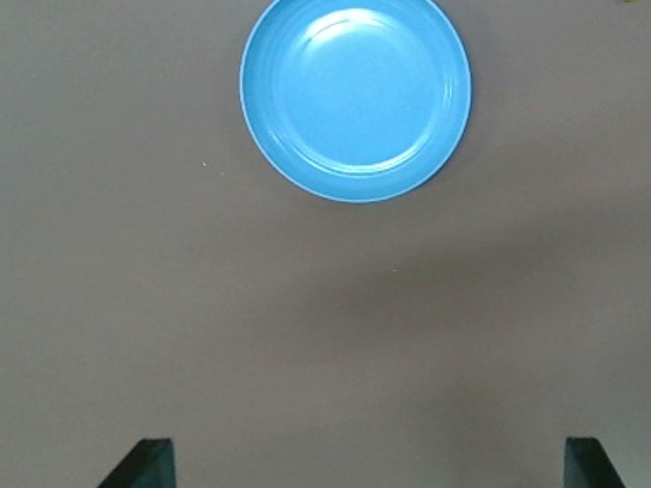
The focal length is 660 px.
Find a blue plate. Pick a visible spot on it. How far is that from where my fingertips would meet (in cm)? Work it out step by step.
Where the fingertips would meet: pixel (372, 451), depth ~ 16.4 cm
Blue plate: pixel (353, 75), depth ~ 57.9 cm
Ahead = object depth - fingertip depth = 57.9 - 16.4 = 41.5 cm
Right of the fingertips ~ -4.3 cm
Down from the fingertips ~ -17.2 cm
Straight-line distance = sqrt(ahead**2 + right**2 + down**2) = sqrt(41.5**2 + (-4.3)**2 + (-17.2)**2) = 45.1 cm
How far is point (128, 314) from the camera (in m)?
0.648
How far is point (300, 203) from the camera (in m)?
0.617
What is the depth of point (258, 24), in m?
0.546
